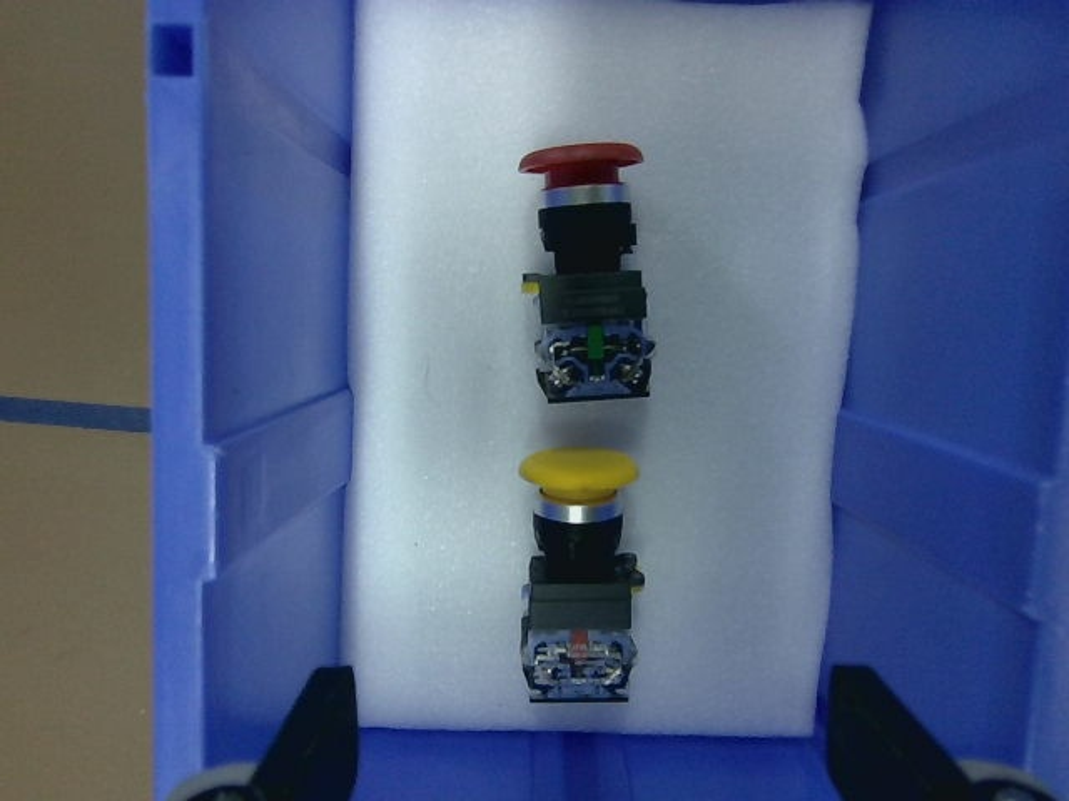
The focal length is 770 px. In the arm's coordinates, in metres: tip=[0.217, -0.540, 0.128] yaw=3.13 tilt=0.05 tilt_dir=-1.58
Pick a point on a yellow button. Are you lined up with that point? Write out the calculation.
Yellow button: pixel (570, 474)
Going straight down, the gripper lands at: (580, 566)
Gap right in the picture ≈ -0.002 m
Gap up in the picture ≈ 0.030 m
Picture right, in the arm's axes = (cos(yaw), sin(yaw)) = (cos(3.13), sin(3.13)) = (-1.000, 0.012)
Picture up, in the arm's axes = (-sin(yaw), cos(yaw)) = (-0.012, -1.000)
Move = gap right * picture right + gap up * picture up = -0.002 * (-1.000, 0.012) + 0.030 * (-0.012, -1.000) = (0.002, -0.030) m
New position = tip + move = (0.217, -0.540) + (0.002, -0.030) = (0.219, -0.570) m
Length of the move = sqrt(0.002^2 + (-0.030)^2) = 0.030 m
Lined up (within 0.02 m)? 0.030 >= 0.02, so no
